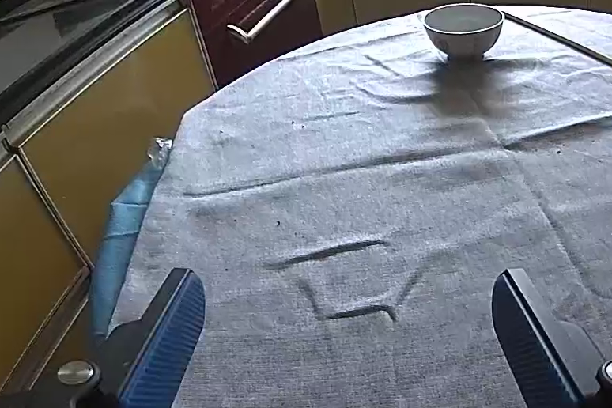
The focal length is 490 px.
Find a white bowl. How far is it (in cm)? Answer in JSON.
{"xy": [479, 25], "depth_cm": 67.4}
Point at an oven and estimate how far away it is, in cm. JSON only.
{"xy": [255, 11], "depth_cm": 101.6}
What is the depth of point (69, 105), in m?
0.55
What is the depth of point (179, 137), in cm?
60.5
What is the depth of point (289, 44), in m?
1.18
